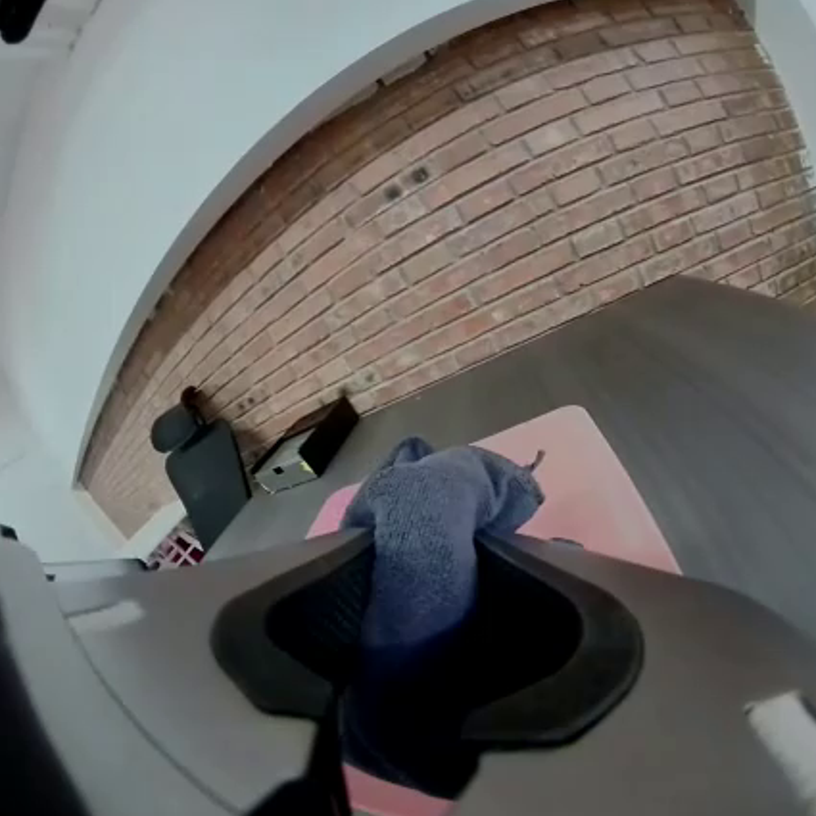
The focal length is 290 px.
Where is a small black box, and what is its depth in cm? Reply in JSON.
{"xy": [300, 457], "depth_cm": 57.9}
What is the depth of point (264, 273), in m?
0.689
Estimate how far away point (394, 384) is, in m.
0.760
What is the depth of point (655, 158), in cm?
42.6
